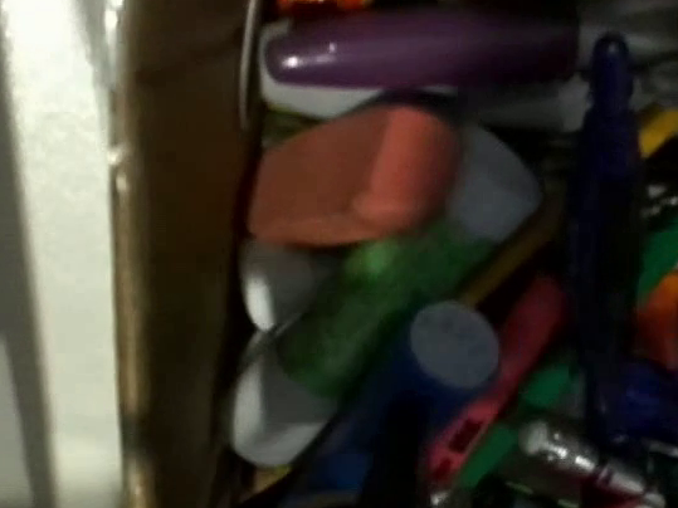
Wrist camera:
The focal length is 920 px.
Operator: At what distance from the camera does the spot at x=513, y=386 appear?
(A) 4in
(B) 2in
(C) 1in
(D) 7in
Robot: D
Operator: At what distance from the camera does the spot at x=171, y=447 appear?
(A) 12in
(B) 6in
Robot: B
Operator: At what distance from the camera does the spot at x=306, y=397 appear?
(A) 7in
(B) 3in
(C) 10in
(D) 5in
Robot: A
Operator: At what distance from the camera does the spot at x=210, y=24 appear?
(A) 3in
(B) 6in
(C) 2in
Robot: B
Operator: At what distance from the camera does the spot at x=257, y=448 appear?
(A) 25in
(B) 46in
(C) 7in
(D) 13in
Robot: C
Operator: At what distance from the camera does the spot at x=232, y=423 appear?
(A) 7in
(B) 12in
Robot: A
